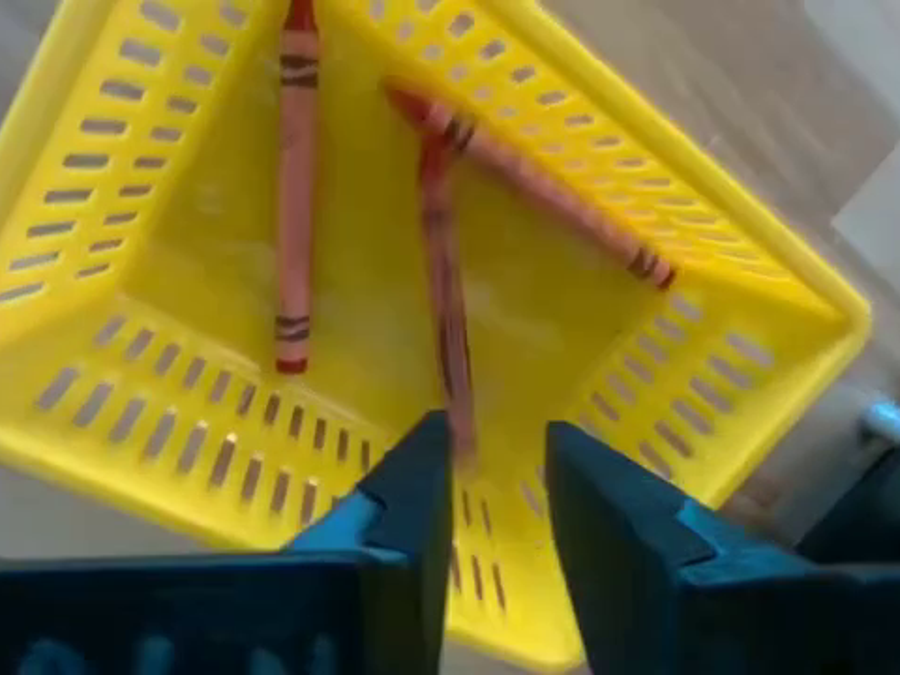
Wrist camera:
The reddish crayon at pixel [445, 300] lies ahead of the gripper tips, along the gripper axis, by 0.061 m.
The side of the gripper that the reddish crayon at pixel [445, 300] is on is the left.
Lining my fingers up with the yellow slotted plastic bin at pixel [107, 404] takes a sideways move of 0.083 m to the left.
The approach-axis offset between the TCP and the yellow slotted plastic bin at pixel [107, 404] is 0.016 m.
